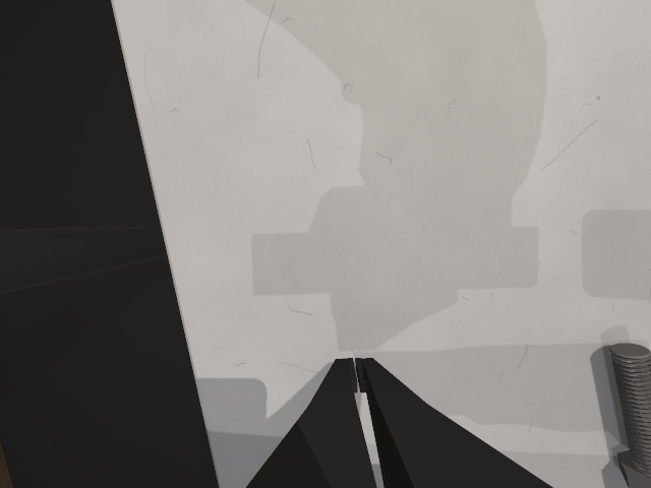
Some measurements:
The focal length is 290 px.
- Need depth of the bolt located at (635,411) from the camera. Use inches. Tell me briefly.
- 4.6 in.
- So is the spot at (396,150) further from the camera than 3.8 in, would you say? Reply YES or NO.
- YES
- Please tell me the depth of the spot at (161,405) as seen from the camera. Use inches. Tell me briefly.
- The camera is 43.0 in from the spot at (161,405).
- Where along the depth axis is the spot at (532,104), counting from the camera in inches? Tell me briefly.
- Its depth is about 4.7 in.
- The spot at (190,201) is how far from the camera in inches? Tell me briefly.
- About 4.8 in from the camera.
